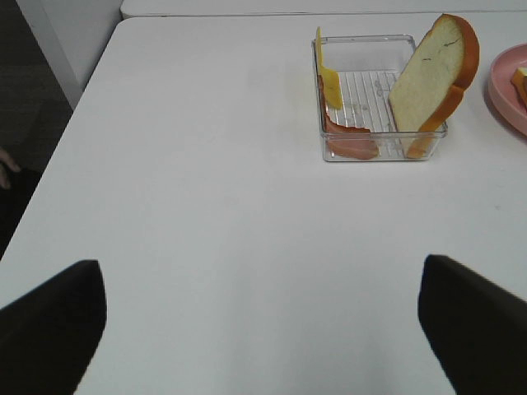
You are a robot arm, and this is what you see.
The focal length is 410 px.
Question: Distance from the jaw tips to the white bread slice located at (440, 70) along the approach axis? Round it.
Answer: 33 cm

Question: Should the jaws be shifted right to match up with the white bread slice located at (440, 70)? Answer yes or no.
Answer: yes

